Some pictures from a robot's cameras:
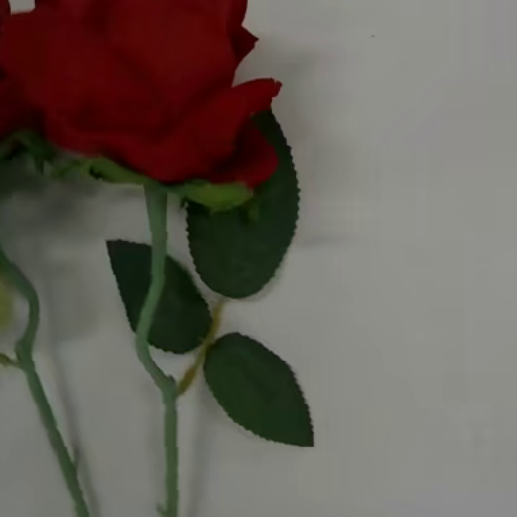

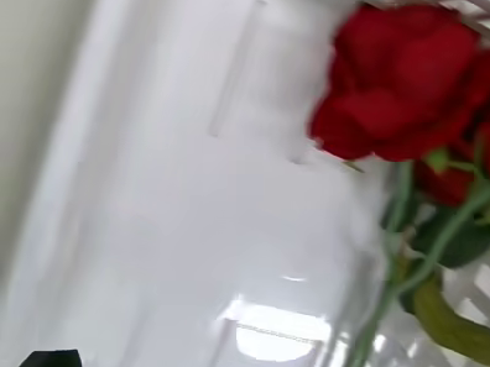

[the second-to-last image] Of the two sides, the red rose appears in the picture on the left.
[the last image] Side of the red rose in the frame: right.
